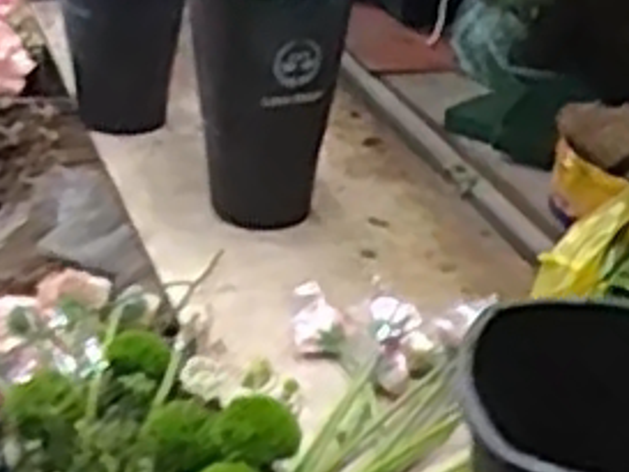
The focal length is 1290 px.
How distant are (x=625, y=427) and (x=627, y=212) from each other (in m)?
0.602

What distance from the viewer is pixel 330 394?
46.73 inches

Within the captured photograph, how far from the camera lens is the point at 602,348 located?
701 millimetres

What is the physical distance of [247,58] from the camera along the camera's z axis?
54.72 inches

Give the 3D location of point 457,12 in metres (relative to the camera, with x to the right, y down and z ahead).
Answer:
(0.212, -0.332, 1.903)

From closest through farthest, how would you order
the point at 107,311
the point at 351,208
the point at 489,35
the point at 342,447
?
the point at 342,447
the point at 107,311
the point at 351,208
the point at 489,35

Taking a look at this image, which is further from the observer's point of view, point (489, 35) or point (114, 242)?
point (489, 35)

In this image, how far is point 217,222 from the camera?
1481mm

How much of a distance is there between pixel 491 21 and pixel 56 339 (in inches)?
35.29

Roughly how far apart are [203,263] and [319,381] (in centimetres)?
24.1

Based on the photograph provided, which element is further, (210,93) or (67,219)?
(67,219)

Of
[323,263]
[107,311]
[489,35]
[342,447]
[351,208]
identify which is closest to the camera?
[342,447]

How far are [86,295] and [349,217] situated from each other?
0.401 meters

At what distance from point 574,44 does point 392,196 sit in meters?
0.309

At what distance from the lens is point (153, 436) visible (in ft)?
3.551

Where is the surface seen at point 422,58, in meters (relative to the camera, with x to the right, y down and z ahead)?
(0.174, -0.286, 2.065)

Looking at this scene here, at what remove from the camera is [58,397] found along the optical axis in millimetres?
1096

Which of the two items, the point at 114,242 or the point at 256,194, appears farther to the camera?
the point at 114,242

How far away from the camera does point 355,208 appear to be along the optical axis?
1.556 m

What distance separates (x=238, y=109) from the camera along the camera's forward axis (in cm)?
142.2

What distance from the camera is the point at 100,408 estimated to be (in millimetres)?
1124

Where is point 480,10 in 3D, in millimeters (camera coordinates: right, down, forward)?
(240, -327, 1856)

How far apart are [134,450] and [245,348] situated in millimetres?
188
